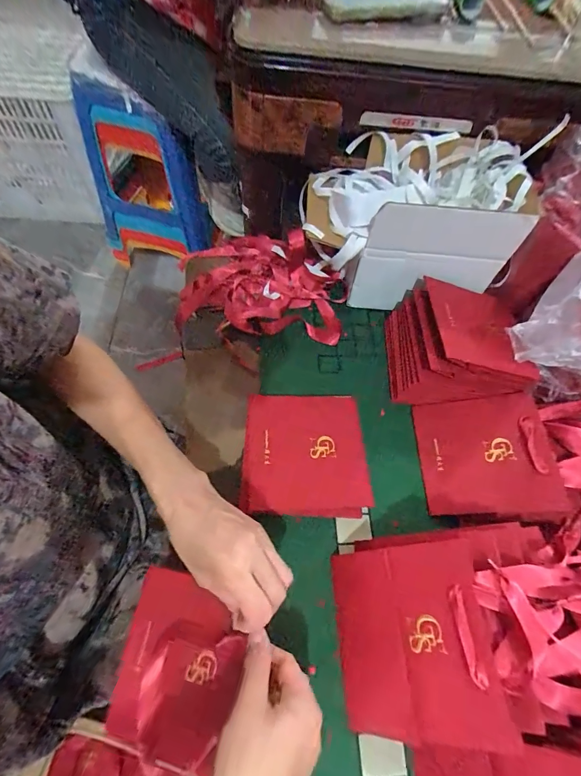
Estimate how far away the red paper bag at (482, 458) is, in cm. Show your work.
Edge pixels: (418, 457), (555, 457)
Real size: about 16.1 cm
Apparent size = 555 - 418 = 137 px
Focal length: about 360 px
Depth = focal length * real size / apparent size = 360 * 16.1 / 137 = 42.3 cm
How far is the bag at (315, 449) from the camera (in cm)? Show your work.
Edge pixels: (241, 468), (368, 468)
Real size: about 15.2 cm
Apparent size = 368 - 241 = 127 px
Depth = focal length * real size / apparent size = 360 * 15.2 / 127 = 43.1 cm
